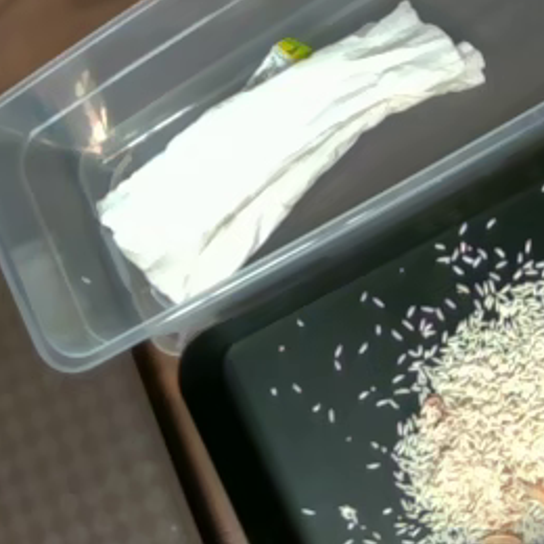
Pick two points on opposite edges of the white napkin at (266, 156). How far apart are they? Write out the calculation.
True size ≈ 19.6 cm
Opposite edges: (129, 261), (435, 27)
Apparent size = √((435 − 129)² + (261 − 27)²) = 385 px
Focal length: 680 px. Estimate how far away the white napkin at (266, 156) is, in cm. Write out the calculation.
Distance from the camera = focal length × true size / apparent size = 680 × 19.6 / 385 = 34.6 cm
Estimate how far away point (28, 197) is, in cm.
33.1
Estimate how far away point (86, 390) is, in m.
0.40
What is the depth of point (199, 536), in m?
0.37
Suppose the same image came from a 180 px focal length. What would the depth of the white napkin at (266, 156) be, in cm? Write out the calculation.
Distance from the camera = focal length × true size / apparent size = 180 × 19.6 / 385 = 9.2 cm
